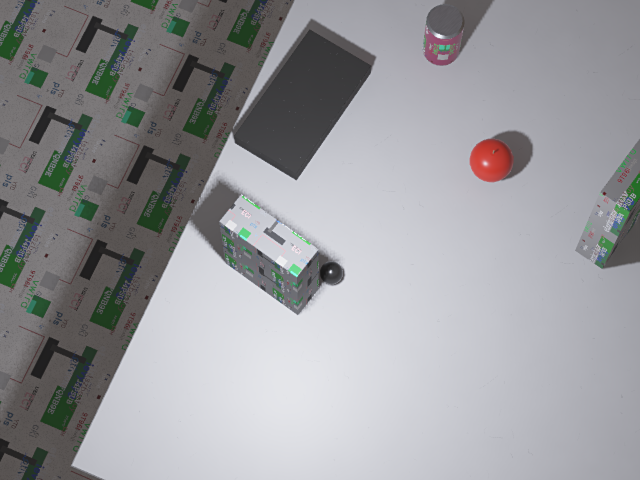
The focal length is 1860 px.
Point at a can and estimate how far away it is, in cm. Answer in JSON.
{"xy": [443, 34], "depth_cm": 319.6}
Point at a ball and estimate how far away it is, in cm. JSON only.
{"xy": [331, 272], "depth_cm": 314.5}
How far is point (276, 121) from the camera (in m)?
3.237
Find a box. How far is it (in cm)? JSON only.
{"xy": [302, 104], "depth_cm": 324.7}
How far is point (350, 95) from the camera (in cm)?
325.3
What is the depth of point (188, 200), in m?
4.108
